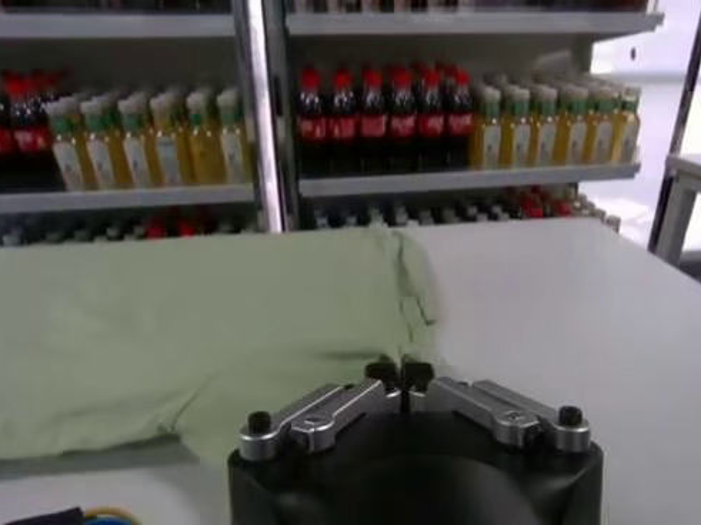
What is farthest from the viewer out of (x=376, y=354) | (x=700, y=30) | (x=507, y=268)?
(x=700, y=30)

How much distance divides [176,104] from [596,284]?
1.002m

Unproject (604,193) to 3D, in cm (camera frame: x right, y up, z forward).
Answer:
(97.3, 26.6, 173.7)

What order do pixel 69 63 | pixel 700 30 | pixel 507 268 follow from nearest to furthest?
pixel 507 268 < pixel 700 30 < pixel 69 63

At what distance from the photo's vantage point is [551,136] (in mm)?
1145

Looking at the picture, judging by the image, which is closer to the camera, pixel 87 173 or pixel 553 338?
pixel 553 338

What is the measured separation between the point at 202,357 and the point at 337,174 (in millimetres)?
813

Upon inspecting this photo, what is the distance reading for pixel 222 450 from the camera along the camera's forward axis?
0.307 meters

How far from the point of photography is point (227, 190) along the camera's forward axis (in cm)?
112.6

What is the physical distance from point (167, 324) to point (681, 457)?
42.0 cm

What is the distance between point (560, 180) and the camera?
1.171 meters

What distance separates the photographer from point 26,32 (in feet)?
3.335

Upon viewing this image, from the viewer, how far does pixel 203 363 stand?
39.5 centimetres

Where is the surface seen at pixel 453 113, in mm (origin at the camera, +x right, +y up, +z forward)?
(246, 356, 1116)

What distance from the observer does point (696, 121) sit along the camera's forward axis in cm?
174.7

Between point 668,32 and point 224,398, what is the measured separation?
189.9 centimetres

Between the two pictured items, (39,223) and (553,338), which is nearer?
(553,338)

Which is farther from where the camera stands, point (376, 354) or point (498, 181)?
point (498, 181)

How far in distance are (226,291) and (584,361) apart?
35.0cm

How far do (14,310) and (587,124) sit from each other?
1.191 metres

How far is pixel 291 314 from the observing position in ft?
1.502

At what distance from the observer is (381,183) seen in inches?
45.00

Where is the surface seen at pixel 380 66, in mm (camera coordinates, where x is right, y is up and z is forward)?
(86, 553, 1334)
